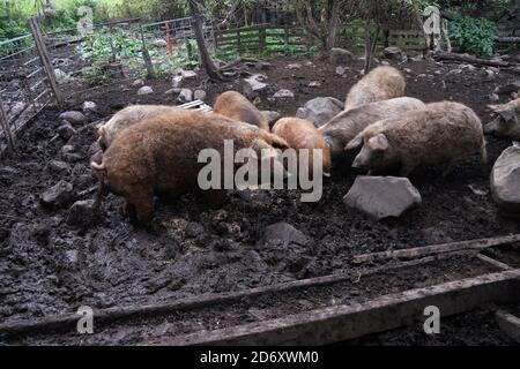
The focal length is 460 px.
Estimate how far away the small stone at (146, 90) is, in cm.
957.8
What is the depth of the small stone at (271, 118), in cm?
729.7
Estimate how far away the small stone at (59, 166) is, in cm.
623.8
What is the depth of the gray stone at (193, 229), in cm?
474.6
